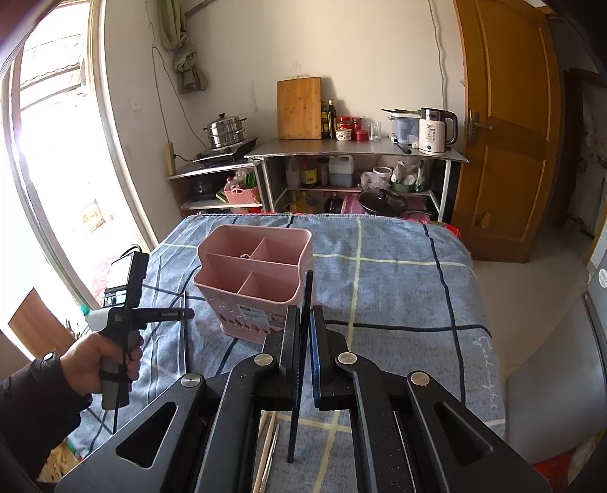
camera range to the kettle near 434,131 ... 876 millimetres.
measured depth of the pink utensil holder near 254,266 ... 292 millimetres.
distance camera to point 447,92 ... 1021 millimetres.
